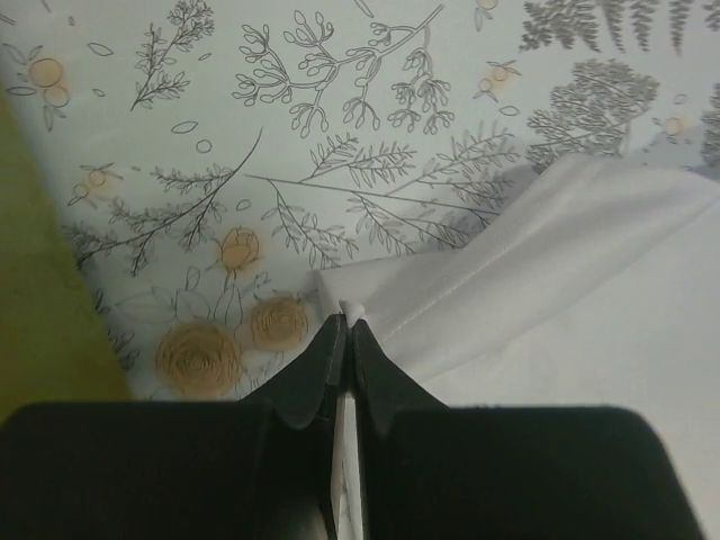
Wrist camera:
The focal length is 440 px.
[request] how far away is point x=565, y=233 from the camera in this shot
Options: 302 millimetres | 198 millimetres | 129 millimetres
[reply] 198 millimetres
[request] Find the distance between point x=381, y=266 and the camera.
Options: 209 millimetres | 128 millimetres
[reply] 209 millimetres
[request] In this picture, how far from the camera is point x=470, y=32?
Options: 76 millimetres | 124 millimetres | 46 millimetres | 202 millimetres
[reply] 202 millimetres
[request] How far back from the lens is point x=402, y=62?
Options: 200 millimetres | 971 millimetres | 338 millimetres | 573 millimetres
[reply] 200 millimetres
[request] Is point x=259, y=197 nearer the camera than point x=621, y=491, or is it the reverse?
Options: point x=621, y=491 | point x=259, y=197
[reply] point x=621, y=491
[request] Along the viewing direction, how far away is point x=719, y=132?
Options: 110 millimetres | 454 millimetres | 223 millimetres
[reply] 223 millimetres
